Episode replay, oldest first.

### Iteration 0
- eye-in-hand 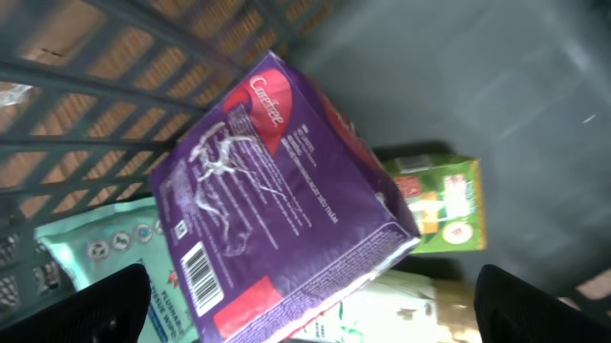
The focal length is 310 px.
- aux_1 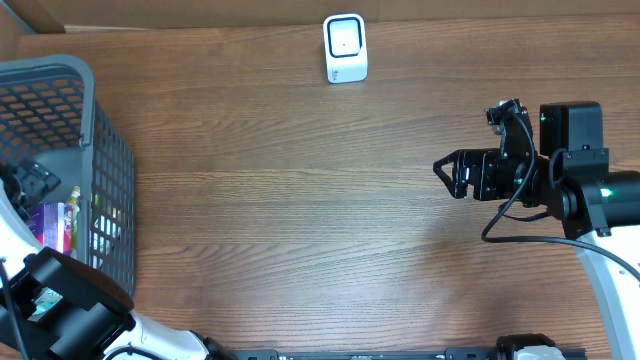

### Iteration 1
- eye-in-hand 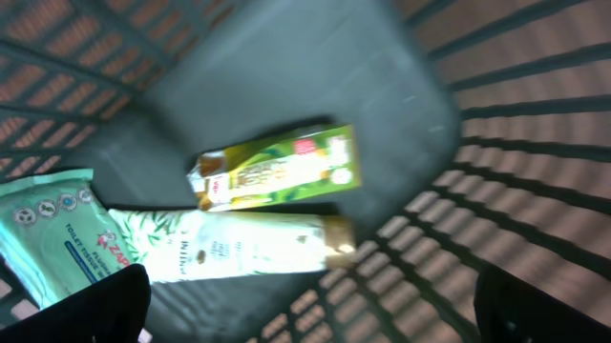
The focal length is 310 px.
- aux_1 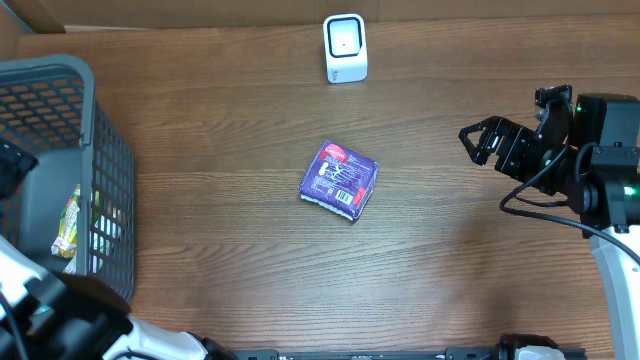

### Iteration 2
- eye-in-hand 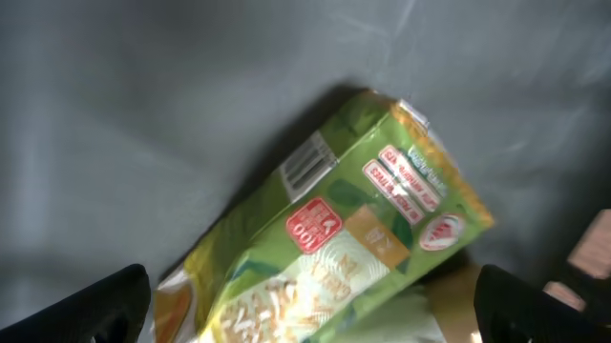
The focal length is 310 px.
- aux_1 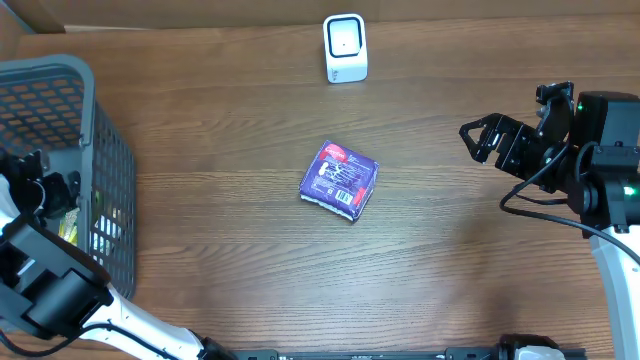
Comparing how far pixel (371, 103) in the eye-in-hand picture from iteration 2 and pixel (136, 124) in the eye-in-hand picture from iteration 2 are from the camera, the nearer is pixel (371, 103) in the eye-in-hand picture from iteration 2.
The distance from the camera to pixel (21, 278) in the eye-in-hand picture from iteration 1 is 20.9 centimeters.
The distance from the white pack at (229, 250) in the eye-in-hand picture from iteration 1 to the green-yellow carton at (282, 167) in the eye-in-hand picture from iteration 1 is 8.3 centimeters.
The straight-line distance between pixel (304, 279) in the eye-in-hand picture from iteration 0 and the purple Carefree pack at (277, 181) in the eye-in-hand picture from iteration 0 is 4.5 centimeters.
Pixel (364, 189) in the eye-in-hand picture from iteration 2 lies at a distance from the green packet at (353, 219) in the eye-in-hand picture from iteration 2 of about 1.0 centimeters.
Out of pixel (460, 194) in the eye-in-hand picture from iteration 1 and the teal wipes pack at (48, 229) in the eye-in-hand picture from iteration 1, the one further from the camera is pixel (460, 194) in the eye-in-hand picture from iteration 1.
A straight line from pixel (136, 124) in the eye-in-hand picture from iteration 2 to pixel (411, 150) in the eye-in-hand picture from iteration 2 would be 10.2 centimeters long.
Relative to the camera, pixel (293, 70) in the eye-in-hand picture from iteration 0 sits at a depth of 16.5 centimeters.
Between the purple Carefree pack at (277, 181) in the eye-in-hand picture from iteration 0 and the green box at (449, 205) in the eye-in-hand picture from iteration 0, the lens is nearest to the purple Carefree pack.
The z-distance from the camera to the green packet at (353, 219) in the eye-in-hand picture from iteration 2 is 9.2 centimeters.
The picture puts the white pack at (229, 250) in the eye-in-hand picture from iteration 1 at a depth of 26.0 centimeters.
